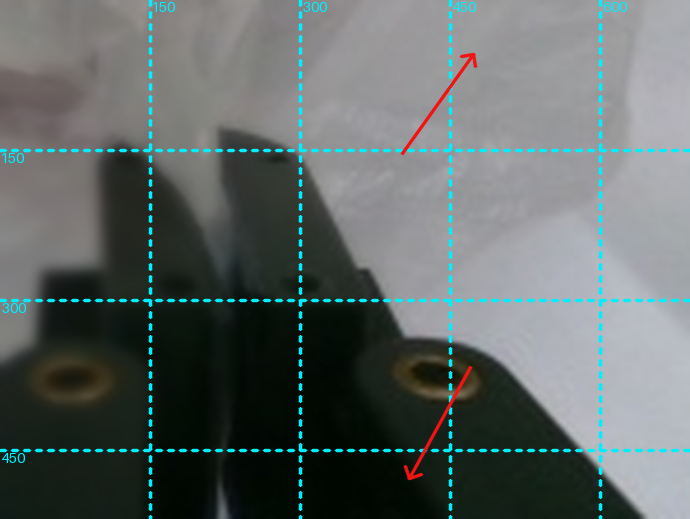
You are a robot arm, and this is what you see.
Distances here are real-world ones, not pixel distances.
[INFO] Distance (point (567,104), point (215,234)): 12.9 centimetres
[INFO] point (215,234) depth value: 9.5 centimetres
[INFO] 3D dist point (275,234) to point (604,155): 13.5 centimetres
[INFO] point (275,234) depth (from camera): 8.9 centimetres
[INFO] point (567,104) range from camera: 20.9 centimetres
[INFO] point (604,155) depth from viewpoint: 21.1 centimetres
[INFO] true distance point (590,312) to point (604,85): 5.3 centimetres
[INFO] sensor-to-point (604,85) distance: 21.7 centimetres
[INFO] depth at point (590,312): 18.9 centimetres
